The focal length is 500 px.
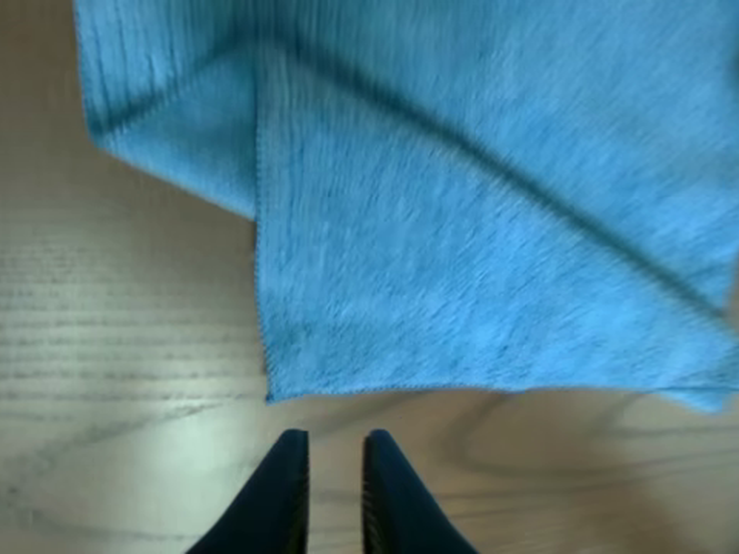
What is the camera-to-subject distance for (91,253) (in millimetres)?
179

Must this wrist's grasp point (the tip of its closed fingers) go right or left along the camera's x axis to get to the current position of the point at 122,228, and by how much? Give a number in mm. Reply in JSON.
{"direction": "left", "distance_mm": 84}

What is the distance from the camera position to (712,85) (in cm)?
24.6

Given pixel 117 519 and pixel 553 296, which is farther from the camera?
pixel 553 296

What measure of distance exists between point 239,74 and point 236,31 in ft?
0.047

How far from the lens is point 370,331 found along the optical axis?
0.227m

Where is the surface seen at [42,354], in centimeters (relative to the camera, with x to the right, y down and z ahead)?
(-12.7, 3.0, 18.4)

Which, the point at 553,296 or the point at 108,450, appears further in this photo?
the point at 553,296

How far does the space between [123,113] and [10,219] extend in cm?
5.5

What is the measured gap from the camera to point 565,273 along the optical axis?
0.253 m

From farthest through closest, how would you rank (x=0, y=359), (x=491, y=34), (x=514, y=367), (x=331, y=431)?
(x=514, y=367), (x=331, y=431), (x=491, y=34), (x=0, y=359)

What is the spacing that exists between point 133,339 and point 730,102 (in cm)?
29.6

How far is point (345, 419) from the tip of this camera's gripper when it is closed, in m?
0.148

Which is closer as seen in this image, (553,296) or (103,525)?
(103,525)

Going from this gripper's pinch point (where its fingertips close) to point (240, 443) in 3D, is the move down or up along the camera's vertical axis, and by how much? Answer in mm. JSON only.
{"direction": "down", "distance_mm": 43}

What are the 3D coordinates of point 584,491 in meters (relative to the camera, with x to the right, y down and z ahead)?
(0.129, 0.130, 0.310)

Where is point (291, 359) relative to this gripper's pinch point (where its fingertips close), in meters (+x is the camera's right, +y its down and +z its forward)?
(-0.026, 0.002, 0.123)

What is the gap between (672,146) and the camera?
0.250 m

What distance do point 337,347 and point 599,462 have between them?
0.190 meters

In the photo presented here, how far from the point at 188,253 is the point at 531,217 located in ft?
0.504

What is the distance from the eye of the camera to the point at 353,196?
0.204 metres

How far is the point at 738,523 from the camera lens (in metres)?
0.374

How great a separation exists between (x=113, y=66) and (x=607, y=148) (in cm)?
21.1

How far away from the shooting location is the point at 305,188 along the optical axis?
197 mm

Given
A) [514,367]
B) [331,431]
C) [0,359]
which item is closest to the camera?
[0,359]

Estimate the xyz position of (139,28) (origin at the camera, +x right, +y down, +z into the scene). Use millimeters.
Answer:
(-77, -84, 162)

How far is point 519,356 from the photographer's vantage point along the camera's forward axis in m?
0.260
